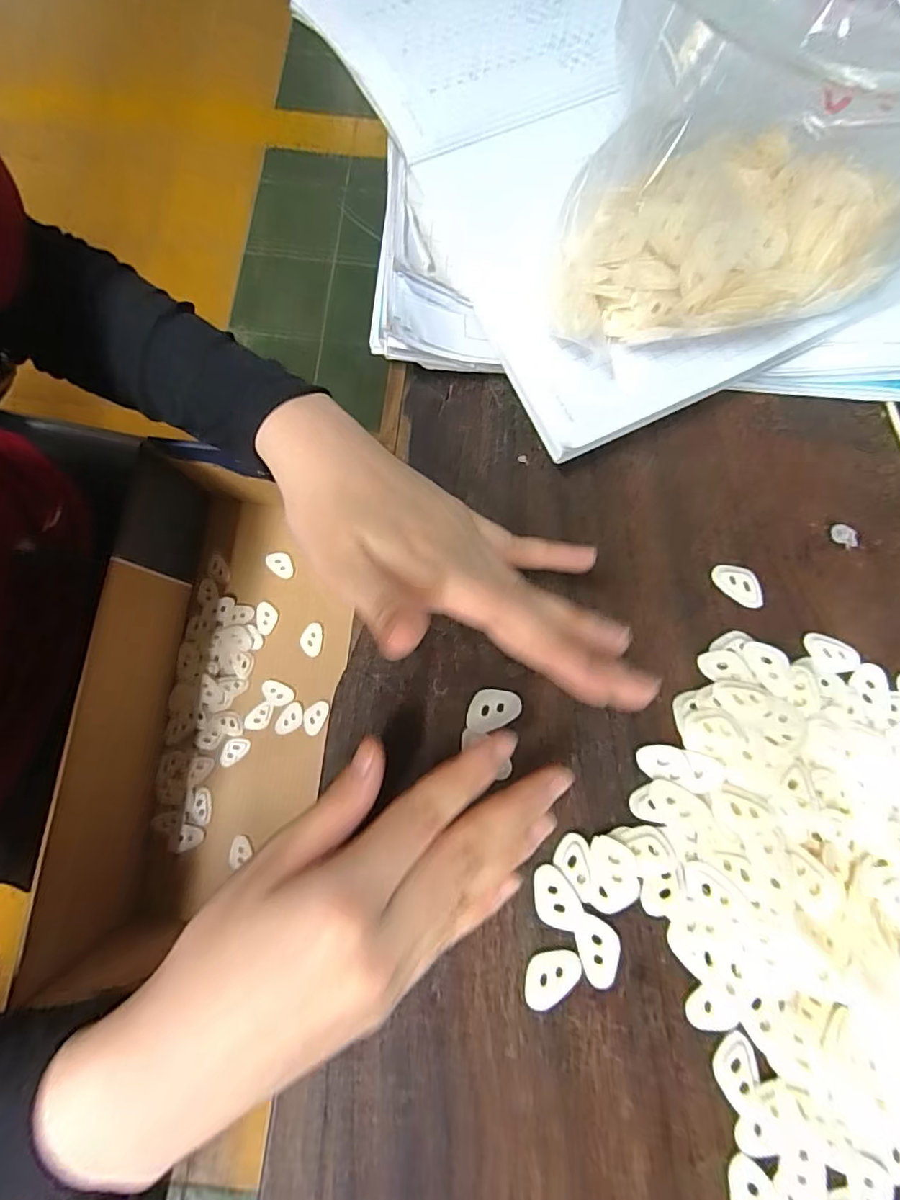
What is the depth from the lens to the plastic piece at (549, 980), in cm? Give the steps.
Opposite edges: (549, 950), (549, 1011)
Real size parallel to the image plane ~ 2.5 cm
Size in pixels = 1011 - 950 = 61 px
Focal length ~ 550 px
Distance = focal length * real size / size in pixels = 550 * 2.5 / 61 = 22.5 cm
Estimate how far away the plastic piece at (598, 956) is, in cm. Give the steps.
Opposite edges: (597, 917), (597, 990)
Real size parallel to the image plane ~ 3.0 cm
Size in pixels = 990 - 917 = 73 px
Distance = focal length * real size / size in pixels = 550 * 3.0 / 73 = 22.6 cm
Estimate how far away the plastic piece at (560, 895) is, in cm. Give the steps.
Opposite edges: (534, 872), (576, 930)
Real size parallel to the image plane ~ 3.0 cm
Size in pixels = sqrt((576 - 534)**2 + (930 - 872)**2) = 72 px
Distance = focal length * real size / size in pixels = 550 * 3.0 / 72 = 22.9 cm
